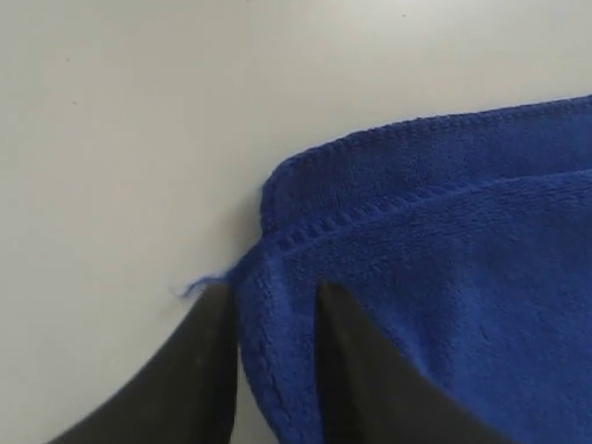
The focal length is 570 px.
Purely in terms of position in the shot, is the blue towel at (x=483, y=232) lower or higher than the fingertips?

Higher

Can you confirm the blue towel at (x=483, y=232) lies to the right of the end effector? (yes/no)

Yes

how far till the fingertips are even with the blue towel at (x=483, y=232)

0.057 m

